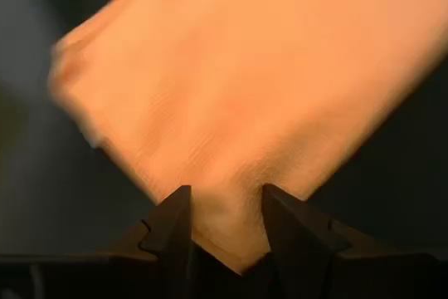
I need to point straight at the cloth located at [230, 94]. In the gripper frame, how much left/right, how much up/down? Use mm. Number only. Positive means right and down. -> (2, -38)
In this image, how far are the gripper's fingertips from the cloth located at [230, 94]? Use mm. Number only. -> 47
